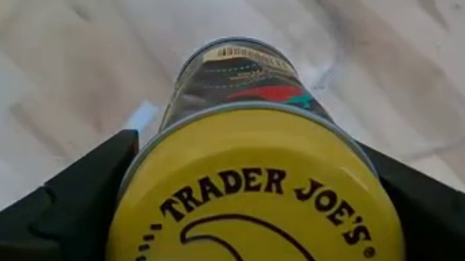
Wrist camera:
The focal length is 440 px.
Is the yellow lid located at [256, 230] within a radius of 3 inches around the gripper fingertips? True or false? true
